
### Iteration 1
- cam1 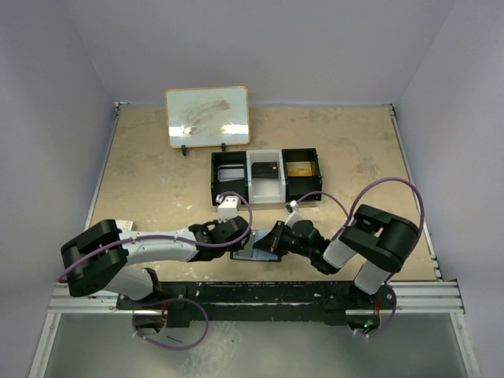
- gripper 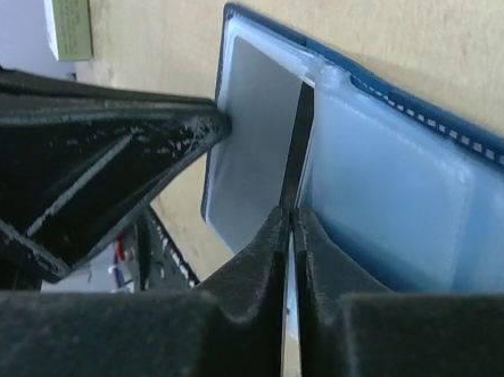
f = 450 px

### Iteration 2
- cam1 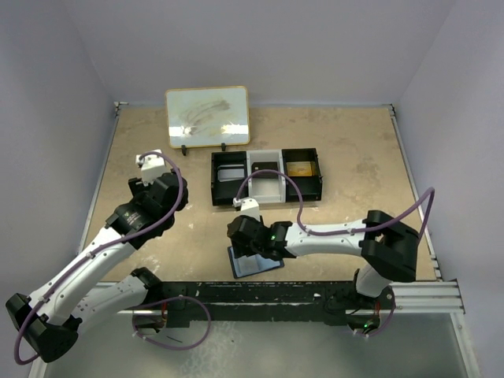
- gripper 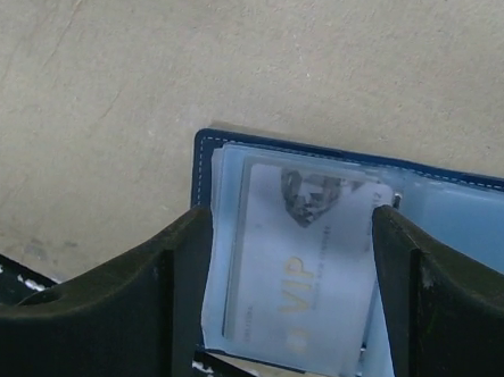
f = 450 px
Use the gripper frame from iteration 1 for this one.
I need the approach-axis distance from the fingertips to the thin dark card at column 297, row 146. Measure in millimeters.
About 15 millimetres.
